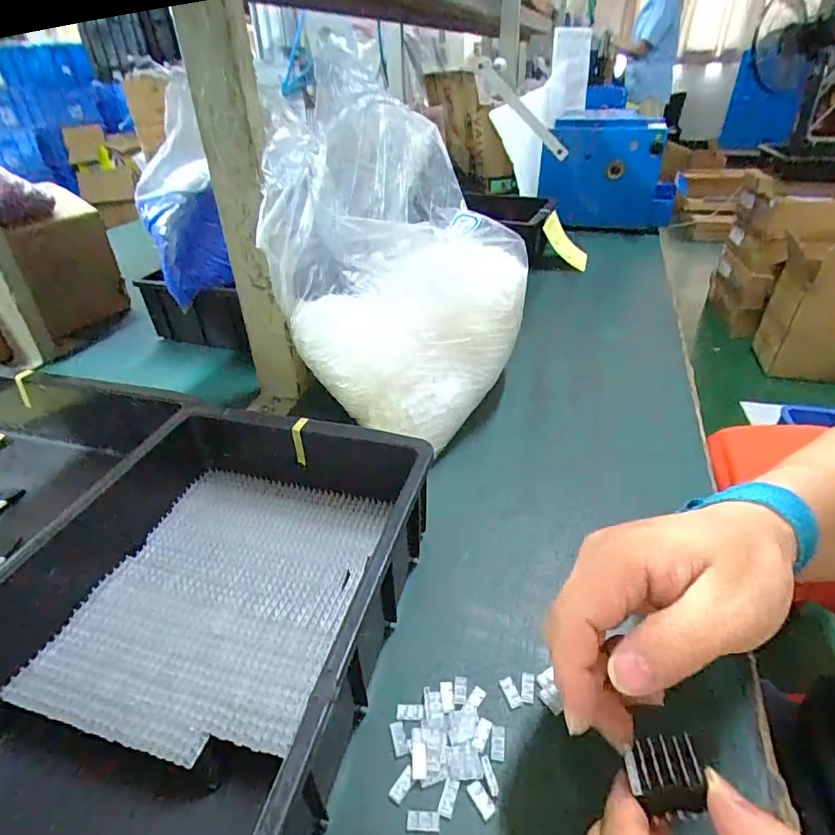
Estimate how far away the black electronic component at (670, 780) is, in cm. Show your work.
Endpoints: (663, 734), (663, 817)
Physical size ≈ 3.3 cm
Size in the image = 817 − 734 = 83 px
Focal length ≈ 510 px
Distance from the camera = focal length × physical size / size in the image = 510 × 3.3 / 83 = 20.3 cm
